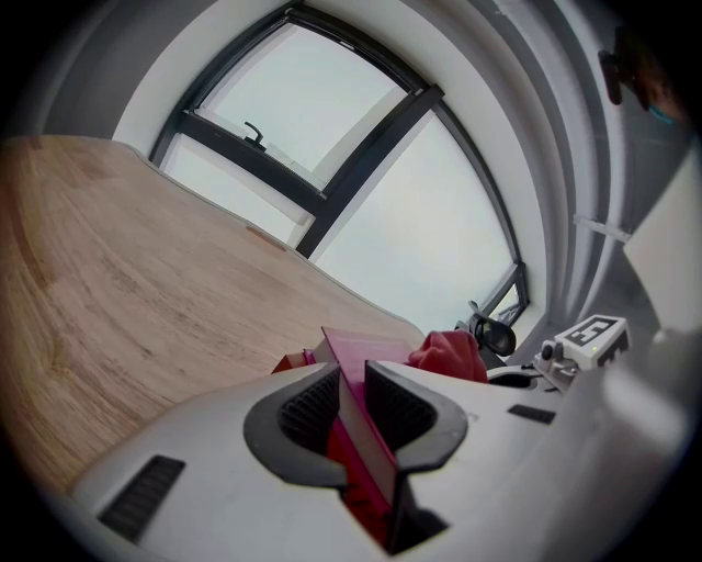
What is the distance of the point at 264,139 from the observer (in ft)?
1.89

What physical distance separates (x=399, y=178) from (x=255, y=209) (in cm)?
74.5

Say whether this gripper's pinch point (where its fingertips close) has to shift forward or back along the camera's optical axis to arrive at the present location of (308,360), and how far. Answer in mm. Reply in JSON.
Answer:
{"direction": "forward", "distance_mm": 21}

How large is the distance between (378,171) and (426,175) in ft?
0.95

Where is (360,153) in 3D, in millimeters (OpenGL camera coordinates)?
(38, 550, -615)

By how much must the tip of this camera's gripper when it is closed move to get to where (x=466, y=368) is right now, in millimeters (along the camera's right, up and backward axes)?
(98, -28, -14)

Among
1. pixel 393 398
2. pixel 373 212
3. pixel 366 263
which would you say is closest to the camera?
pixel 393 398

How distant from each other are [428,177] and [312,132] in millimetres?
651

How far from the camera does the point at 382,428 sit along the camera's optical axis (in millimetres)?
77

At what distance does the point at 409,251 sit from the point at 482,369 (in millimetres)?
891

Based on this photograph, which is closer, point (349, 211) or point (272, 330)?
point (272, 330)

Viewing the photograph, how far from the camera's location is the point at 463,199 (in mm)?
879

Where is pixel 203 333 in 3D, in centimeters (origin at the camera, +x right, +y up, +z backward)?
(-13.3, -4.8, -11.6)

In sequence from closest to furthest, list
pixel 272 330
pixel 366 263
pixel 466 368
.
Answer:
1. pixel 466 368
2. pixel 272 330
3. pixel 366 263

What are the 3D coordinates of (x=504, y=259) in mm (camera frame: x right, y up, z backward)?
(1359, 180, -1164)

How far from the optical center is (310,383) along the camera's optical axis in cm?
7.8

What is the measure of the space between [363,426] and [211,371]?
12.0 centimetres

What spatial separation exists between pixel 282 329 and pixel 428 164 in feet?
3.43

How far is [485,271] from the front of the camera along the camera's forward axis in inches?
45.64

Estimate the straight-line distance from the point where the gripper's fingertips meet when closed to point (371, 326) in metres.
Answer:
0.28

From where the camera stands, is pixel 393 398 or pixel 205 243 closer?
pixel 393 398

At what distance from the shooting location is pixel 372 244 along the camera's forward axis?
89.1 cm

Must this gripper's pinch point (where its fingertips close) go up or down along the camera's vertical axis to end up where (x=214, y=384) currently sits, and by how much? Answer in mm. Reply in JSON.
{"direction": "down", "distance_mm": 26}

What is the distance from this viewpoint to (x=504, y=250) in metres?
1.12

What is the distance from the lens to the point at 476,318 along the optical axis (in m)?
0.65

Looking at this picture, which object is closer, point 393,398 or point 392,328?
point 393,398

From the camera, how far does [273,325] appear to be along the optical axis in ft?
0.61
